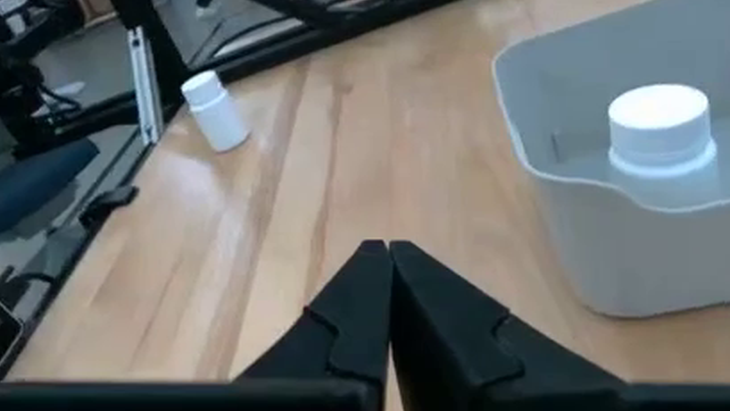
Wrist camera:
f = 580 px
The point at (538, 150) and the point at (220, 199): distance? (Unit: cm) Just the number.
24.3
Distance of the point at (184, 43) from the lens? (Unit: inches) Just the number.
26.4
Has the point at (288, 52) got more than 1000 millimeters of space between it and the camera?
No.
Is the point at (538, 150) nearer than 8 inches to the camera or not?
No.
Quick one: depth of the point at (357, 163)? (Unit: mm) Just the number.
421
